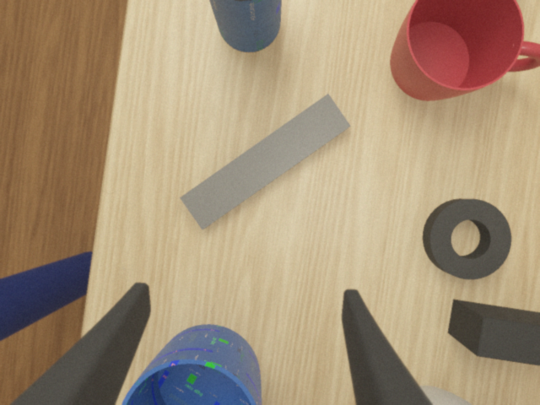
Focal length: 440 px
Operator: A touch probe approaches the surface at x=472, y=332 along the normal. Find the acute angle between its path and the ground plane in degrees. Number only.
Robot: 0
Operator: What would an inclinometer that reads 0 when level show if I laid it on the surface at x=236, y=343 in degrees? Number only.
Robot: 87
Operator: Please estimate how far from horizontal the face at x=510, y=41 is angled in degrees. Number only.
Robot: 87
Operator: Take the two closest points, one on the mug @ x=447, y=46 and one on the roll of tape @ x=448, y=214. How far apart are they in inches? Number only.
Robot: 3
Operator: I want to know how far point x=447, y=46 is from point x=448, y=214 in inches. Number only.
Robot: 6
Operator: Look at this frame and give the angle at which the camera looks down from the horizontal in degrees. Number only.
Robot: 89
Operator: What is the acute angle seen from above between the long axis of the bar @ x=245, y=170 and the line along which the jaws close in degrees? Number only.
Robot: 37
